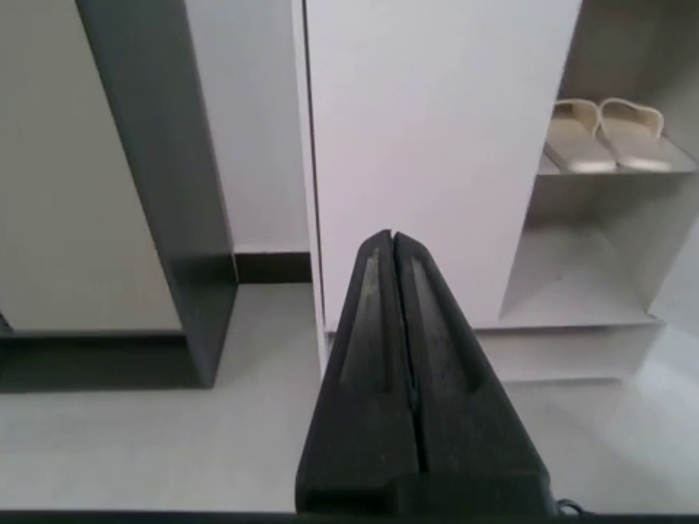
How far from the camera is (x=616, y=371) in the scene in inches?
28.92

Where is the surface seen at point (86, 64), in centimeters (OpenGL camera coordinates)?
(-23.9, 17.9, -44.5)

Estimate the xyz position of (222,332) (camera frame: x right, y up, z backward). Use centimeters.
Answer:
(-21.2, -11.7, -80.7)

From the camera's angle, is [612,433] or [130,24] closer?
[130,24]

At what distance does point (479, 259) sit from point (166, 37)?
1.512 feet

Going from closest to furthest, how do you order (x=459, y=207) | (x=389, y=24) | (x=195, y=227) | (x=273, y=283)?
(x=389, y=24), (x=459, y=207), (x=195, y=227), (x=273, y=283)

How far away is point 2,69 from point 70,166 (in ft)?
0.332

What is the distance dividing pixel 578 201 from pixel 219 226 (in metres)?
0.609

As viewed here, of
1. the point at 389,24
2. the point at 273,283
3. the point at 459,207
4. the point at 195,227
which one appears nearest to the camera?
the point at 389,24

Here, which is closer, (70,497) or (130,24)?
(130,24)

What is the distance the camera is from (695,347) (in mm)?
803

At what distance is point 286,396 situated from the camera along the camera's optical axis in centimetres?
74.3

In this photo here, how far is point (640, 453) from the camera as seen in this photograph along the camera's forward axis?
0.677 metres

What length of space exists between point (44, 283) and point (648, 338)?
820mm

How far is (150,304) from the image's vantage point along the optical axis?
2.059 feet

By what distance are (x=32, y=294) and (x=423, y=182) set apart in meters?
0.506

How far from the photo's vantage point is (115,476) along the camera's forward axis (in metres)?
0.652

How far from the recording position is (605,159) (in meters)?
0.571

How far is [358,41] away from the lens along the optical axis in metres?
0.436

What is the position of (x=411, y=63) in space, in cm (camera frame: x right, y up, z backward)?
(5.6, 18.3, -44.9)

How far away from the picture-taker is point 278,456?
67.1 cm

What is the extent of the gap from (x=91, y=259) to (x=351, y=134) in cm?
34.7

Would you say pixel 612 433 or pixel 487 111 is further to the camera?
pixel 612 433
